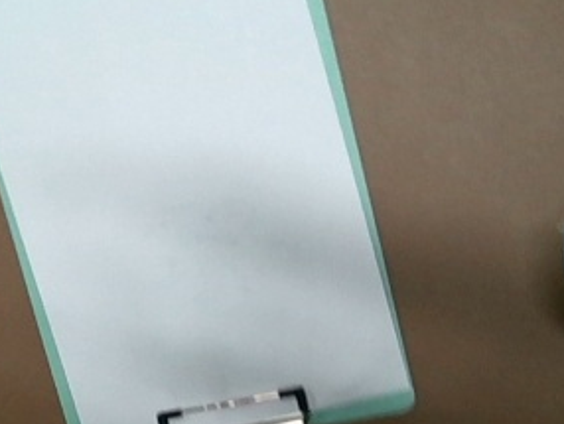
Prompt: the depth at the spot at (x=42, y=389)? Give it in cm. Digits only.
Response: 48

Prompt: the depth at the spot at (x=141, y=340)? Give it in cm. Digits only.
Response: 47

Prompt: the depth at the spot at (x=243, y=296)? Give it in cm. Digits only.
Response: 46

